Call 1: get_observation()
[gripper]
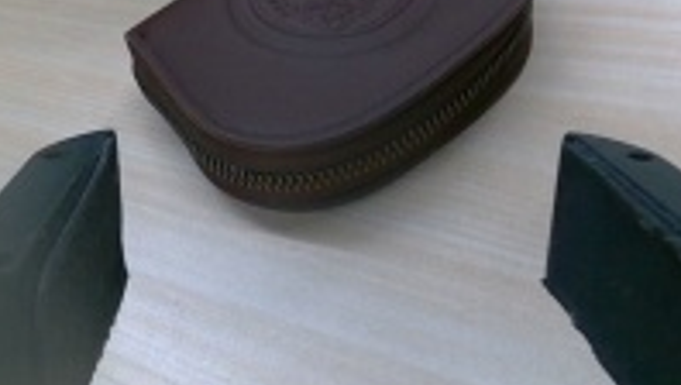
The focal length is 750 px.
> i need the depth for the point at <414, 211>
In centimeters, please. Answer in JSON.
{"estimate_cm": 18.9}
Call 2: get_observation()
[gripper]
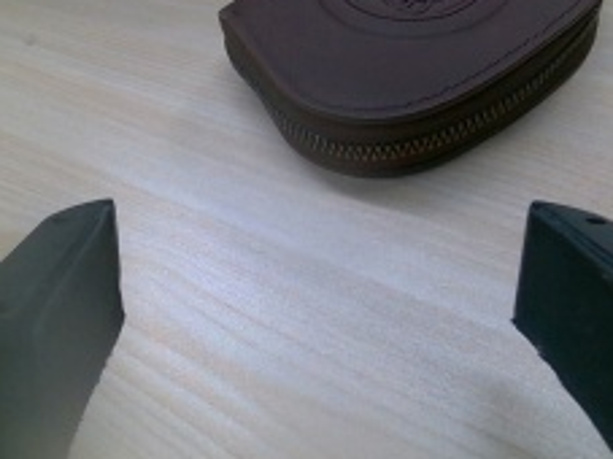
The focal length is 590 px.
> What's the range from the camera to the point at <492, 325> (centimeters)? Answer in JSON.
{"estimate_cm": 14.5}
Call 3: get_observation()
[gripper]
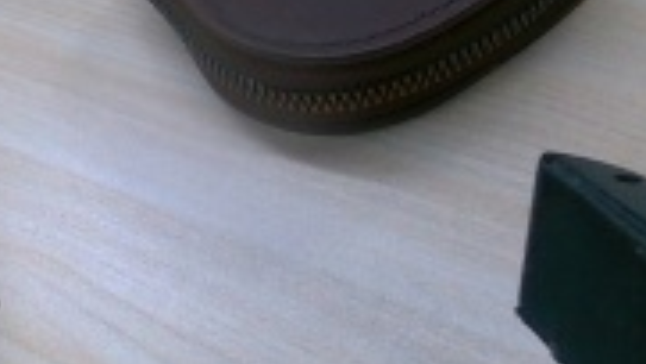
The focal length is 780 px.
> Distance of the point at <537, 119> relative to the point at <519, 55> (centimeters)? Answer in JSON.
{"estimate_cm": 1.7}
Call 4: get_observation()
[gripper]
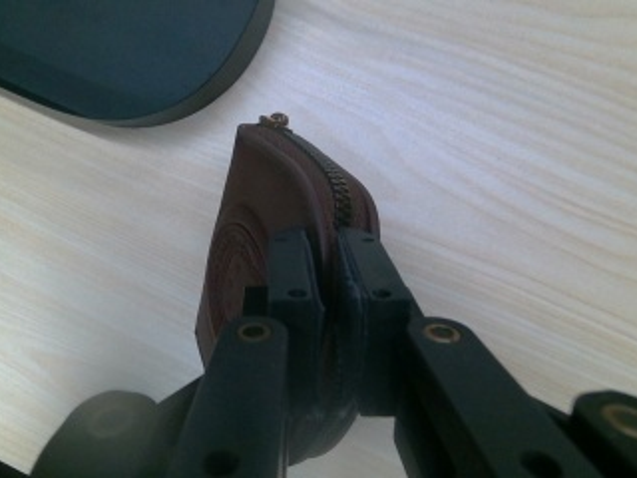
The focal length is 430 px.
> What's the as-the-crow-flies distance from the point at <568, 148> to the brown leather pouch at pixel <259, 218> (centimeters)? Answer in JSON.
{"estimate_cm": 15.6}
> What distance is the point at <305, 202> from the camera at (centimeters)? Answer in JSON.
{"estimate_cm": 14.7}
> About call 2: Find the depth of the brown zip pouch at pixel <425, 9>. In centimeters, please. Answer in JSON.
{"estimate_cm": 16.3}
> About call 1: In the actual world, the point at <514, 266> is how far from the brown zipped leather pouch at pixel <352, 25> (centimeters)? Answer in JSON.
{"estimate_cm": 7.2}
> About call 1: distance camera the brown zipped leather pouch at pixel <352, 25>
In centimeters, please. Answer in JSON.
{"estimate_cm": 19.2}
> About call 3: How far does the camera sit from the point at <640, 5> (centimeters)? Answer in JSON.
{"estimate_cm": 17.7}
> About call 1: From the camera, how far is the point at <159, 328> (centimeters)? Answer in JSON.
{"estimate_cm": 18.1}
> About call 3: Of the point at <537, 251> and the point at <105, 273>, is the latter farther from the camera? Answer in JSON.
{"estimate": true}
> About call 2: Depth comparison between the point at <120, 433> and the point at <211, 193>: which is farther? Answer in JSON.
{"estimate": "point at <211, 193>"}
